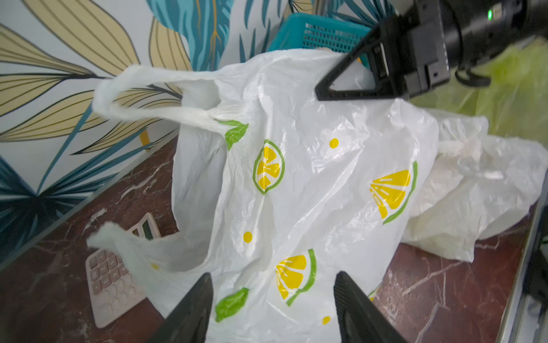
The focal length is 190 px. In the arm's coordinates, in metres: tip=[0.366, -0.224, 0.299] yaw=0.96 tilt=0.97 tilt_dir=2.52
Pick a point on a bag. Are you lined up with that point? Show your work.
Bag: at (480, 191)
Spot straight below the gripper: (272, 281)
Gap right in the picture ≈ 0.292 m
Gap up in the picture ≈ 0.103 m
Picture right, in the arm's axes = (cos(yaw), sin(yaw)) = (cos(0.96), sin(0.96)) = (0.574, 0.819)
Picture up, in the arm's axes = (-sin(yaw), cos(yaw)) = (-0.819, 0.574)
Move = gap right × picture right + gap up × picture up = 0.292 × (0.574, 0.819) + 0.103 × (-0.819, 0.574) = (0.083, 0.298) m
Target = tip + move = (0.366, -0.224) + (0.083, 0.298) = (0.449, 0.074) m
Length of the move = √(0.083² + 0.298²) = 0.309 m
Lined up (within 0.02 m)? 0.309 ≥ 0.02, so no
